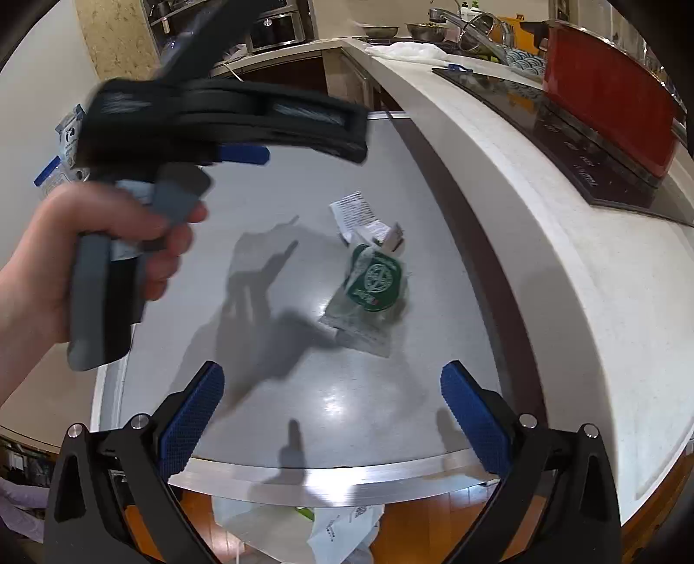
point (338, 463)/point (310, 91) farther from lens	point (338, 463)
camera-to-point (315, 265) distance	24cm
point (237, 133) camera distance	8cm
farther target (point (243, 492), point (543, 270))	point (243, 492)
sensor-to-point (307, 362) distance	20cm
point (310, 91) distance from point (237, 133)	3cm
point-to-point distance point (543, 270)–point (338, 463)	17cm
